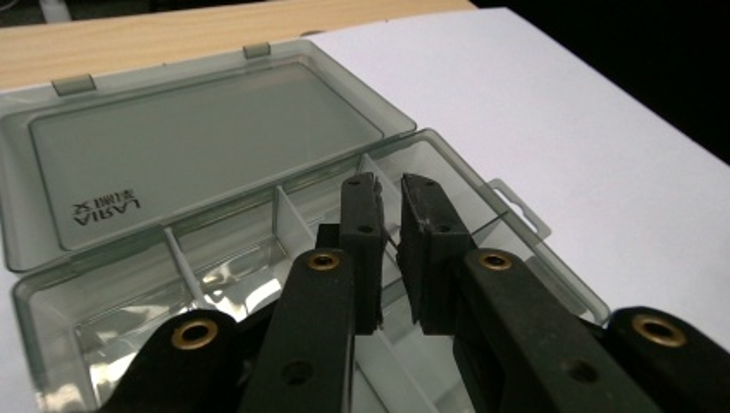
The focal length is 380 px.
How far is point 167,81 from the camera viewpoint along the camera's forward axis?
0.242m

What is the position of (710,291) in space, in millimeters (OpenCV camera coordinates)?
(230, 57, 248)

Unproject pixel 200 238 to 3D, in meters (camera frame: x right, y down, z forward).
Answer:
(-0.083, 0.016, 0.188)

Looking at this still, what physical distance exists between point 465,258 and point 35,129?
9.37 inches

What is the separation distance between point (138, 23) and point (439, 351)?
1.122 ft

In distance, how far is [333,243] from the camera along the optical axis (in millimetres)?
88

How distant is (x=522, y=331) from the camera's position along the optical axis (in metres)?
0.057

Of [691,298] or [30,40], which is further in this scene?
[30,40]

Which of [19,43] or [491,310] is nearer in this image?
[491,310]

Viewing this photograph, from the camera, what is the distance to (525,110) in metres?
0.326

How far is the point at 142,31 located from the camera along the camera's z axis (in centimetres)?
30.3

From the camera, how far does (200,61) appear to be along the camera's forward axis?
0.259 m

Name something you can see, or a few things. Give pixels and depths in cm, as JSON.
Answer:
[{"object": "organizer box", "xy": [214, 140], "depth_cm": 22.0}]

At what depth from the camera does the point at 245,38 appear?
329 mm

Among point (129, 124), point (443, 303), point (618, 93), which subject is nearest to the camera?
point (443, 303)

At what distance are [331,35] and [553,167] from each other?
0.214 meters

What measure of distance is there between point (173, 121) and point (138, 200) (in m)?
0.065

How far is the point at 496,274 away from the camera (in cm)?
7.0
